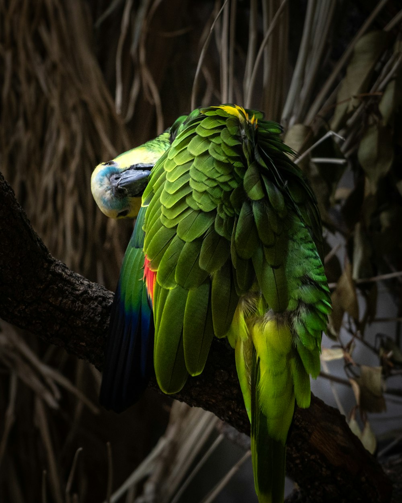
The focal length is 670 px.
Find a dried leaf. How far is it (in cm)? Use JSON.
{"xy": [357, 74], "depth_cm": 53.2}
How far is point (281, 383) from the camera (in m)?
0.372
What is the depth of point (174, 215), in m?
0.387
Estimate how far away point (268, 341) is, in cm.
37.4
